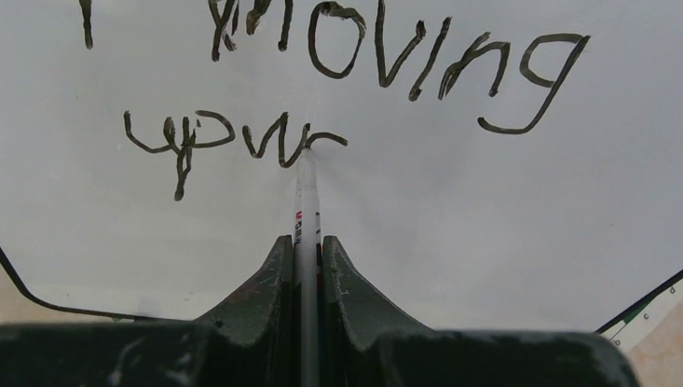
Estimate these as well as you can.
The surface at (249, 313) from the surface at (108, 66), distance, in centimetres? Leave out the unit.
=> 13.0
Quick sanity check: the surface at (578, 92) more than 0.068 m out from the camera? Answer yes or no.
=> yes
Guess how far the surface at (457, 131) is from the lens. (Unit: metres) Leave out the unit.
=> 0.176
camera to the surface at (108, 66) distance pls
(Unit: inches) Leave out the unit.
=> 6.0
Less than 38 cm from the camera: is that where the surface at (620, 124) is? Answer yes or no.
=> yes
